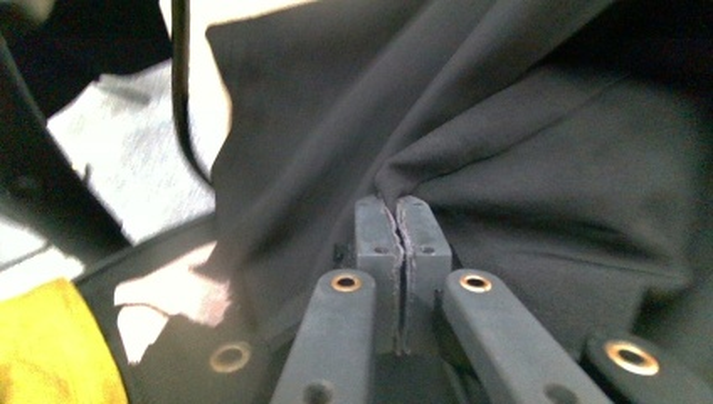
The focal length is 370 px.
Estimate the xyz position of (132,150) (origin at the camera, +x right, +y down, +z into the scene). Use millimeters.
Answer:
(-848, -192, 1376)

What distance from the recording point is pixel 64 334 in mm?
225

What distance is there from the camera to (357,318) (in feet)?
0.216

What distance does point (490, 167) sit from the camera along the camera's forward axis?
0.555 feet

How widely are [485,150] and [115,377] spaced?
0.235 meters

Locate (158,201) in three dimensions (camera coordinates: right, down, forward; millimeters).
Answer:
(-657, -1, 1214)

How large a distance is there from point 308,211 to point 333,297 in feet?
0.379

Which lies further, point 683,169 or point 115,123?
point 115,123

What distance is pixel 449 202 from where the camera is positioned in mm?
165

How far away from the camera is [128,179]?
129.5 cm

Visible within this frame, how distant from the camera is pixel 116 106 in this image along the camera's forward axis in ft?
5.084

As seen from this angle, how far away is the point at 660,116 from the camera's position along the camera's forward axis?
17.6 cm

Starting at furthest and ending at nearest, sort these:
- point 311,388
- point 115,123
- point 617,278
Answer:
point 115,123, point 617,278, point 311,388

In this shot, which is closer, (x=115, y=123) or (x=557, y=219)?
(x=557, y=219)

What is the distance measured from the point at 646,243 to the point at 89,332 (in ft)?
0.987

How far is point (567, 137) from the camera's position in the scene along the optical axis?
0.172 meters

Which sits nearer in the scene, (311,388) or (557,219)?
(311,388)

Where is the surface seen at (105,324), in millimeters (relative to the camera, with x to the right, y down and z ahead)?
(-162, 79, 234)

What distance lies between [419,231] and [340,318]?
3.9 cm

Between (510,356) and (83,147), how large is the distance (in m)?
1.785

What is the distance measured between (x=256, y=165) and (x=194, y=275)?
10.3 centimetres

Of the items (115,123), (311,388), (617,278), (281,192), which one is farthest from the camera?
(115,123)

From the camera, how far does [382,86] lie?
17.0cm
